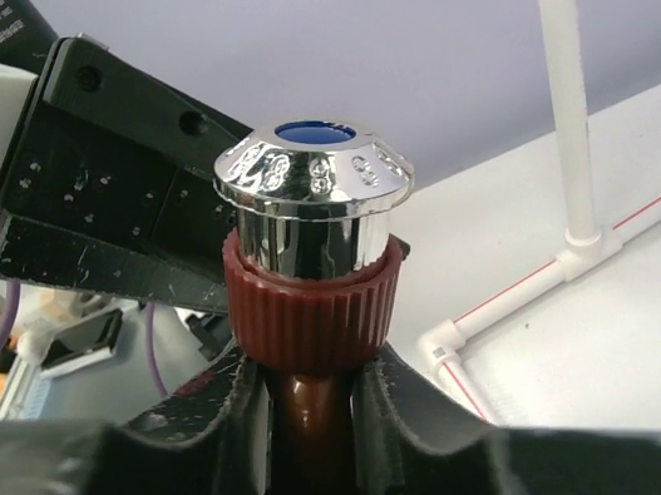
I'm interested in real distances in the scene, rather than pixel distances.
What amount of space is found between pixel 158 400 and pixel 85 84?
609mm

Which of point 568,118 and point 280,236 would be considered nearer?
point 280,236

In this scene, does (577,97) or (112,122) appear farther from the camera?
(577,97)

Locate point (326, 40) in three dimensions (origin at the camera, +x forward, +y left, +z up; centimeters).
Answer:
(66.9, 0.5, 27.9)

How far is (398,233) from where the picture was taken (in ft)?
2.294

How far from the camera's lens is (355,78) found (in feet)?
2.315

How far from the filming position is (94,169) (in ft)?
0.552

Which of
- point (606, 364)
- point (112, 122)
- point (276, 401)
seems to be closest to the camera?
point (276, 401)

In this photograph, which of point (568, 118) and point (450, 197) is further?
point (450, 197)

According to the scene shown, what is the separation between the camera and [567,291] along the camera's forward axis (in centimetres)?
52.0

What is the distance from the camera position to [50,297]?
2.828 ft

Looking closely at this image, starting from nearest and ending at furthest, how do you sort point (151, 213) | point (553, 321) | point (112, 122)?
point (112, 122)
point (151, 213)
point (553, 321)

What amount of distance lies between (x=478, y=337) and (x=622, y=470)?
1.710 ft

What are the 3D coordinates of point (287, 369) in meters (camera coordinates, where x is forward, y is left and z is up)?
(0.100, 0.009, -0.025)

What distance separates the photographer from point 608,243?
1.663 ft

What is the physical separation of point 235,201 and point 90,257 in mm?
94

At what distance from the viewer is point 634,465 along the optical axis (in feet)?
0.105

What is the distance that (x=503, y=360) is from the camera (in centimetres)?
49.7

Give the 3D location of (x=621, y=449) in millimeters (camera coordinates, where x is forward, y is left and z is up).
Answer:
(33, -20, -14)

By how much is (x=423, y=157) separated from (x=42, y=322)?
73.2 cm

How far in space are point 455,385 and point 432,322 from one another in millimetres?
104

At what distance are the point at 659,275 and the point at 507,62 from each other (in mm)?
378

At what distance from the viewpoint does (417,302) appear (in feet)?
1.964
